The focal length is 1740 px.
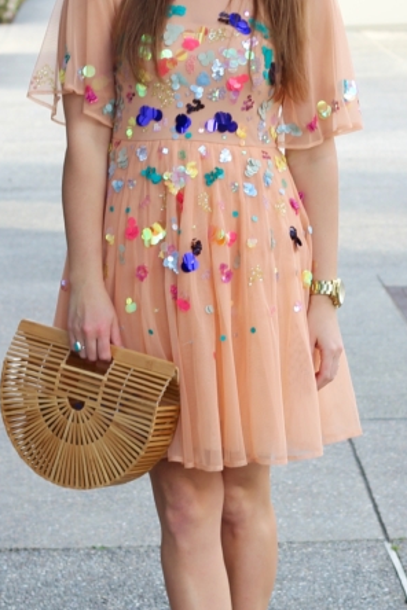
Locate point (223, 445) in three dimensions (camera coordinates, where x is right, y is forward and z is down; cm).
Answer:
(4, 316, 26)

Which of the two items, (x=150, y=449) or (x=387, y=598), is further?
(x=387, y=598)

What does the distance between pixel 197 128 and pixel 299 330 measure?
42 centimetres

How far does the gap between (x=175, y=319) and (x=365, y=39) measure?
14942 millimetres

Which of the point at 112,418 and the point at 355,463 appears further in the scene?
the point at 355,463

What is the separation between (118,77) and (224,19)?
222mm

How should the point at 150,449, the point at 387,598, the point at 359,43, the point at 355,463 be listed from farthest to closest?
the point at 359,43, the point at 355,463, the point at 387,598, the point at 150,449

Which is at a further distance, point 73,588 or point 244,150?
point 73,588

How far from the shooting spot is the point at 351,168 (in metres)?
10.4

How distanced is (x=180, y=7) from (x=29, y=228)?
5760 mm

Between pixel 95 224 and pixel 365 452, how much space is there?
96.1 inches

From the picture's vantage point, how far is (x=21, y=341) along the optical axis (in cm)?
325

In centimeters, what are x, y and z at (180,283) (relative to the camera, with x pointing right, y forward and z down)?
(-4, 313, -4)

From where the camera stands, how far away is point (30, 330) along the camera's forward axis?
10.7 ft

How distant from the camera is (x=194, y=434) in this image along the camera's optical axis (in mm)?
3135

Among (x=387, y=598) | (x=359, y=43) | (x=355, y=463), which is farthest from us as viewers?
(x=359, y=43)

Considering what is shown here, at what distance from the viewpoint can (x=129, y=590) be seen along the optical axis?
4379 millimetres

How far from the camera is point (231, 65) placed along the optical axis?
3131 mm

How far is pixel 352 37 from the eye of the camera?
1837cm

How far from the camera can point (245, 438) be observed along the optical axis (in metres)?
3.18

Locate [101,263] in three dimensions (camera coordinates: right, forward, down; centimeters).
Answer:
(-19, 320, -8)

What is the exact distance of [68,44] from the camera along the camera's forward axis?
3.21 metres

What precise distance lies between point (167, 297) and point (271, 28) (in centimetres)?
52
